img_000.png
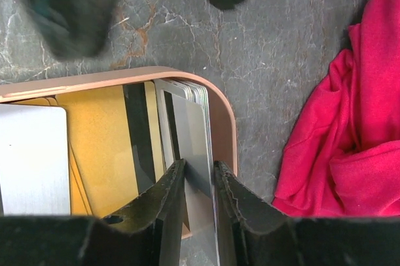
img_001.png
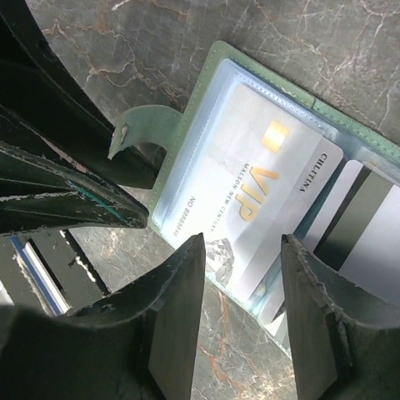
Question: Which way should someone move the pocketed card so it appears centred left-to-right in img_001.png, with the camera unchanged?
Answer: left

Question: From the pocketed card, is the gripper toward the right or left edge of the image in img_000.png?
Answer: right

